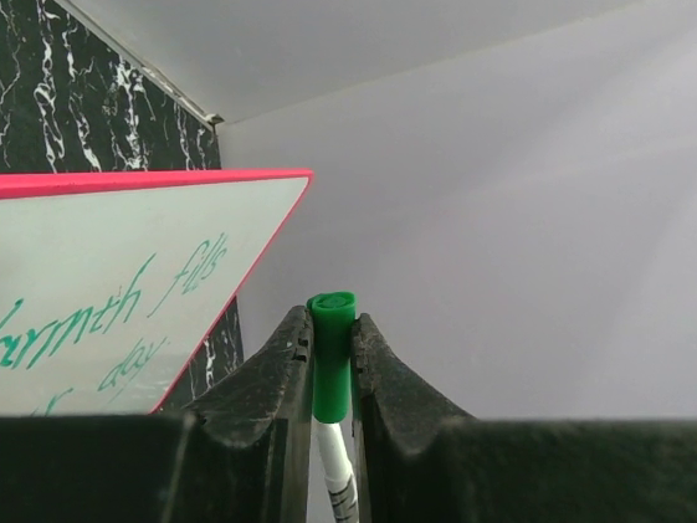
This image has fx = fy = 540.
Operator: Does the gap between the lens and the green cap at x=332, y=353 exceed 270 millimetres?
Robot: no
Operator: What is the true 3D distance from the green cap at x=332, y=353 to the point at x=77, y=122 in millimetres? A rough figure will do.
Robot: 544 millimetres
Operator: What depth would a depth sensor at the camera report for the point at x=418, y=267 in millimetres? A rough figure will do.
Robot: 812 millimetres
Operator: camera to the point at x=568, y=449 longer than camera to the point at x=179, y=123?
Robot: no
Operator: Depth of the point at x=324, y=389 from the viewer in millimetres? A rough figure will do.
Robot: 147 millimetres
